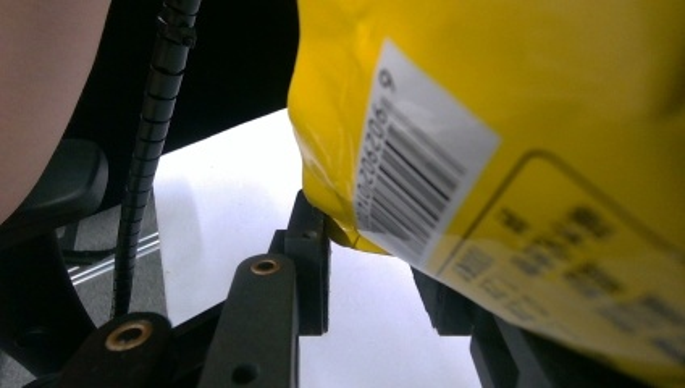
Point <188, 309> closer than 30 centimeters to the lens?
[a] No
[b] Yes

[b]

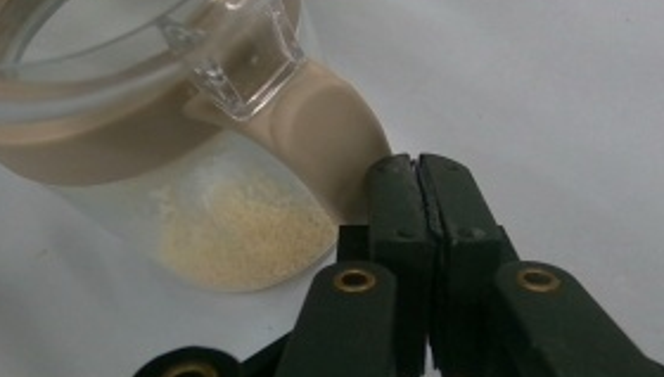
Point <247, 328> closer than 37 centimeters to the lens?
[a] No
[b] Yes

[b]

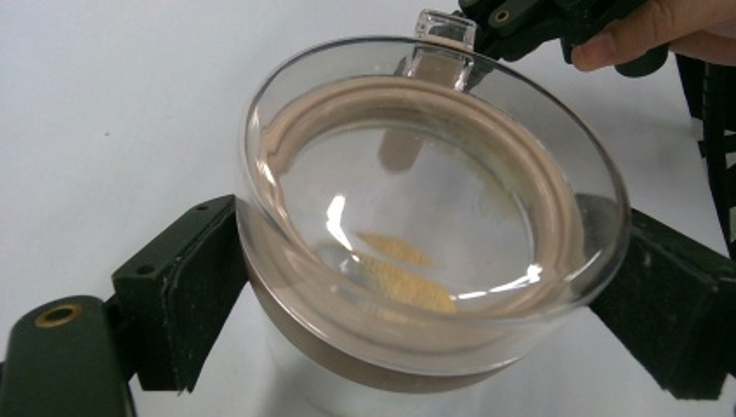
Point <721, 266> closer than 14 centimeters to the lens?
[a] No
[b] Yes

[b]

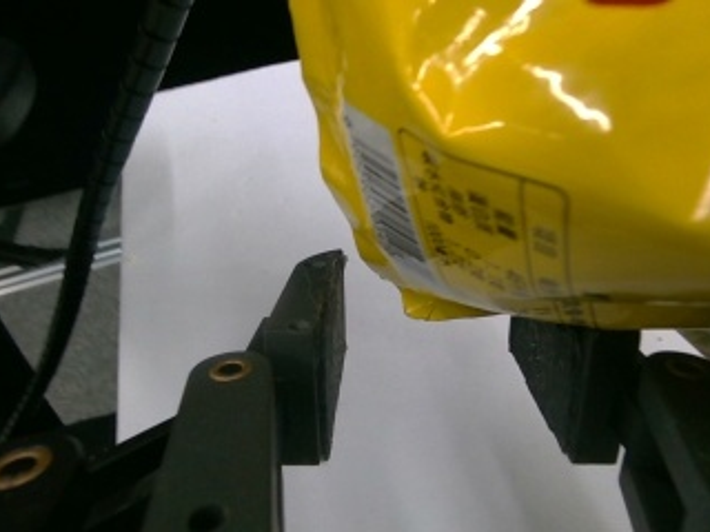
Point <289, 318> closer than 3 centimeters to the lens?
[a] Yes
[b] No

[b]

